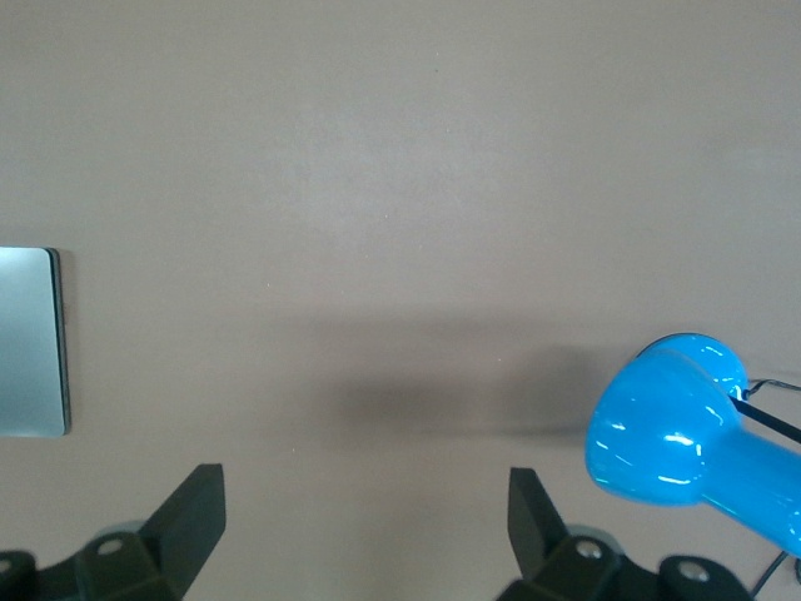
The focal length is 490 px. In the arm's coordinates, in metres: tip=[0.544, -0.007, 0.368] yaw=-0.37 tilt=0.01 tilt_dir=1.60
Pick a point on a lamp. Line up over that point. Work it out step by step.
Lamp: at (668, 443)
Where the gripper would land: (391, 319)
Gap right in the image ≈ 0.182 m
Gap up in the image ≈ -0.049 m
Image right, in the arm's axes = (cos(yaw), sin(yaw)) = (cos(-0.37), sin(-0.37)) = (0.932, -0.362)
Image up, in the arm's axes = (-sin(yaw), cos(yaw)) = (0.362, 0.932)
Move = gap right * image right + gap up * image up = 0.182 * (0.932, -0.362) + (-0.049) * (0.362, 0.932) = (0.152, -0.112) m
Goal = tip + move = (0.544, -0.007) + (0.152, -0.112) = (0.696, -0.119) m
Length of the move = sqrt(0.152^2 + (-0.112)^2) = 0.189 m
Already lined up (within 0.02 m)? 0.189 >= 0.02, so no
